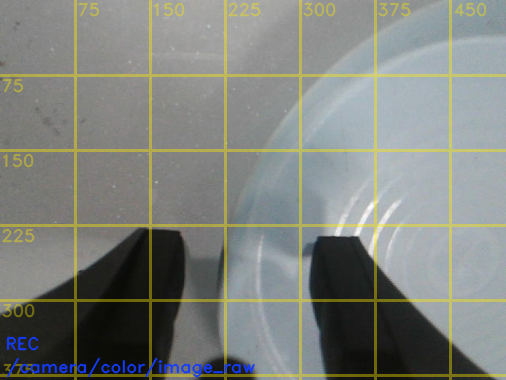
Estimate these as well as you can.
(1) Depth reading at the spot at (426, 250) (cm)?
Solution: 14.3 cm.
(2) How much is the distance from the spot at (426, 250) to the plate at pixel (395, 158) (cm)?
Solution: 3.7 cm.
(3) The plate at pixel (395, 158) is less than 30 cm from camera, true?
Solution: Yes.
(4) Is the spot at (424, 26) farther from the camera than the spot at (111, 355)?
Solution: Yes.
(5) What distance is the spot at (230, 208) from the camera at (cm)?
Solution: 13.4 cm.
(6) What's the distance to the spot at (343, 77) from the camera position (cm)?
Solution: 12.8 cm.
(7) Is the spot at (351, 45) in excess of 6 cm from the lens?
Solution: Yes.
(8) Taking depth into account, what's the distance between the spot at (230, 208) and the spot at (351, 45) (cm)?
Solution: 6.7 cm.
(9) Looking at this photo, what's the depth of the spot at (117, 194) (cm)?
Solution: 12.9 cm.
